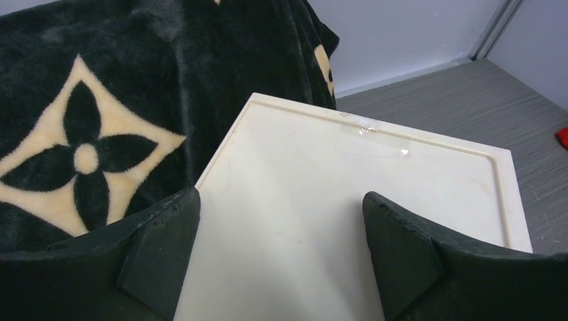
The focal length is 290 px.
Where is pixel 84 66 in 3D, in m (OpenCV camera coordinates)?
(-0.164, -0.079, 0.236)

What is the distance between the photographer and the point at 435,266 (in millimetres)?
77

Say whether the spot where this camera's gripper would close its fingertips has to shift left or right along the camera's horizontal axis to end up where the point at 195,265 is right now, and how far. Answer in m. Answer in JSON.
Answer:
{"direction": "left", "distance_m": 0.039}

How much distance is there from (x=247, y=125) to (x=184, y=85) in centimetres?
9.2

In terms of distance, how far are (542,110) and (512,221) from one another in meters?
0.629

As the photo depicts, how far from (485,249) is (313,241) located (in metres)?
0.079

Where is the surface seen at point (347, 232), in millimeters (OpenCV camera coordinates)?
(32, 35, 143)

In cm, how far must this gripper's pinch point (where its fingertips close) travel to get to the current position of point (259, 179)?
2.0

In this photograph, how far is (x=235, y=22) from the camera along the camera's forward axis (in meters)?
0.266

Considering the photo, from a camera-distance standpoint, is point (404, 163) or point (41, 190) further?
point (41, 190)

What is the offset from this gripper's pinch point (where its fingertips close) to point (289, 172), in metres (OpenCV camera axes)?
(0.006, -0.012, 0.016)

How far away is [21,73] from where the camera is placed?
22.3cm

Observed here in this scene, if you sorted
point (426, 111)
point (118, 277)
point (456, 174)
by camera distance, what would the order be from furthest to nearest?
point (426, 111) > point (456, 174) > point (118, 277)

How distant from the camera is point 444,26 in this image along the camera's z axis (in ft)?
1.989

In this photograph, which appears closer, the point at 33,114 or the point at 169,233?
the point at 169,233

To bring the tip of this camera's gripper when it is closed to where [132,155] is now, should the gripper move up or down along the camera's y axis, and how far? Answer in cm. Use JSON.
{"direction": "up", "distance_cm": 2.4}

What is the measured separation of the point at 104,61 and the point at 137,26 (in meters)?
0.043

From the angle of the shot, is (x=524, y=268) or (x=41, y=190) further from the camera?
(x=41, y=190)

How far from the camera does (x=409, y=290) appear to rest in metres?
0.093

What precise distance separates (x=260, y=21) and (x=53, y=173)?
0.717ft

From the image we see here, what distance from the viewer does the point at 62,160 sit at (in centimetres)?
22.1

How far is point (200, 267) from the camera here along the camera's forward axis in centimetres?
13.6

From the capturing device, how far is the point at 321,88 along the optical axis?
317 millimetres

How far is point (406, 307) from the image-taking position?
0.095m

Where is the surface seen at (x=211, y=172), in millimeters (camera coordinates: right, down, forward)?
(-42, 6, 168)

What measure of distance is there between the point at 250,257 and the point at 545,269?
113 millimetres

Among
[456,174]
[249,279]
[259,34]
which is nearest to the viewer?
[249,279]
